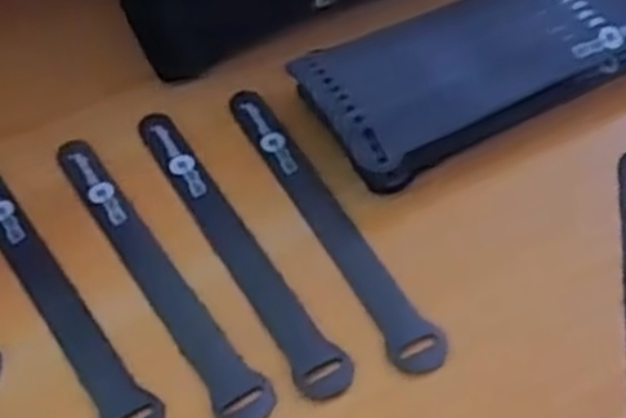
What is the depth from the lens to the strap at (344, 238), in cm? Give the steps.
Opposite edges: (230, 103), (434, 370)
Physical size across the view ≈ 17.5 cm
Size in the image = √((434 - 230)² + (370 - 103)²) = 336 px
Focal length ≈ 910 px
Distance = focal length × physical size / size in the image = 910 × 17.5 / 336 = 47.4 cm
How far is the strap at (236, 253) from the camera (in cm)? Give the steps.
Opposite edges: (140, 124), (341, 394)
Physical size across the view ≈ 17.3 cm
Size in the image = √((341 - 140)² + (394 - 124)²) = 337 px
Distance = focal length × physical size / size in the image = 910 × 17.3 / 337 = 46.7 cm
